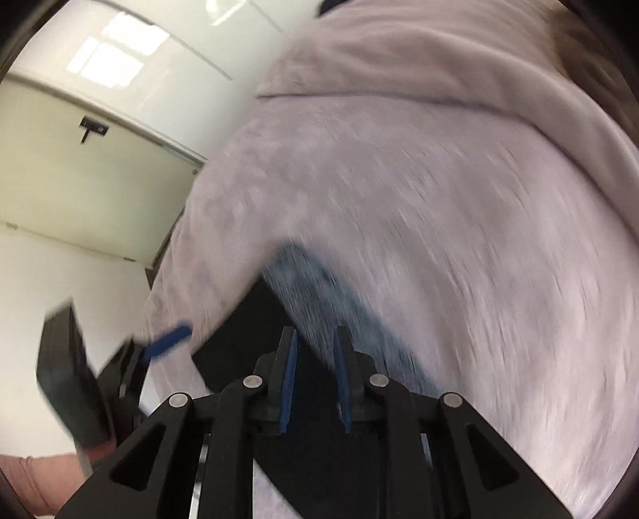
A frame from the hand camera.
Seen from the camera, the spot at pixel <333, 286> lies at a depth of 19 cm.
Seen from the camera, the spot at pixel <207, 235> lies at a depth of 30 cm.
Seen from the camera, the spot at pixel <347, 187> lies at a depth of 20 cm.
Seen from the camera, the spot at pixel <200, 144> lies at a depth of 90 cm.
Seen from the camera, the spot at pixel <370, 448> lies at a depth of 15 cm.
